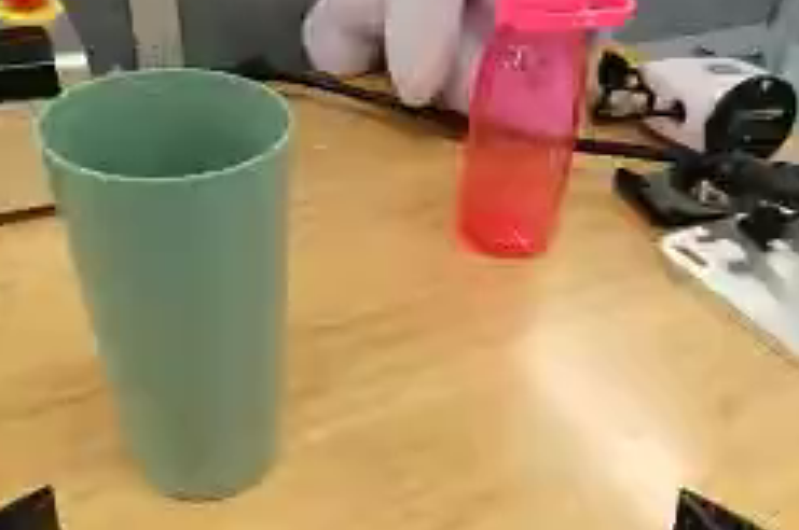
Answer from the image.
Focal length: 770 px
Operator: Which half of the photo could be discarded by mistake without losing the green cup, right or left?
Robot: Right.
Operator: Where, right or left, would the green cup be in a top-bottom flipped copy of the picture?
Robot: Left.
